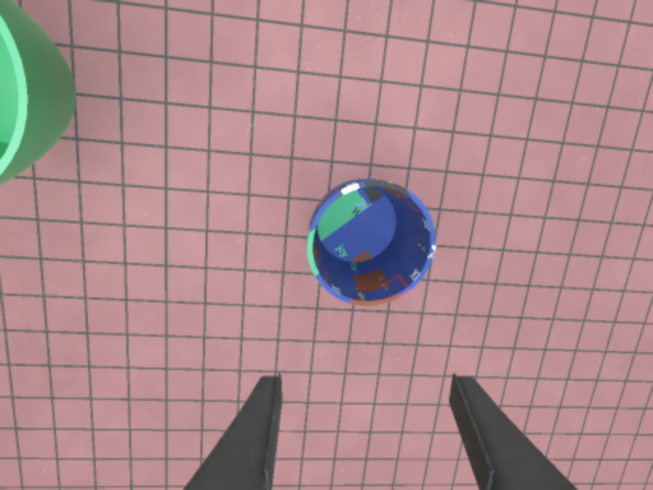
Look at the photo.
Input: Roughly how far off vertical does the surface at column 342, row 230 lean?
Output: 90°
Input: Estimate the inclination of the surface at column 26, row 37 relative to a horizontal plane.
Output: 86°
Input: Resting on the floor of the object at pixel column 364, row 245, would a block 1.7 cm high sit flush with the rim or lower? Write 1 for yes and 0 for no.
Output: 1
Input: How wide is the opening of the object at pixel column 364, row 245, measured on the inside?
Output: 4.8 cm
